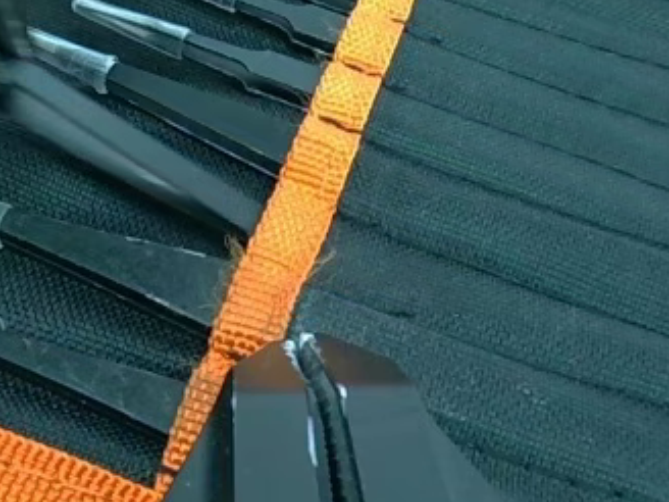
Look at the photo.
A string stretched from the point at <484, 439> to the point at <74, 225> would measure 65 millimeters.
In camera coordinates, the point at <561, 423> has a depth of 112 millimeters.
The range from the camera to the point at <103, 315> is 111 millimeters.
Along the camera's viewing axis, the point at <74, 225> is 115 millimeters out.
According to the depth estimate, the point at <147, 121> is 137 millimeters from the camera.
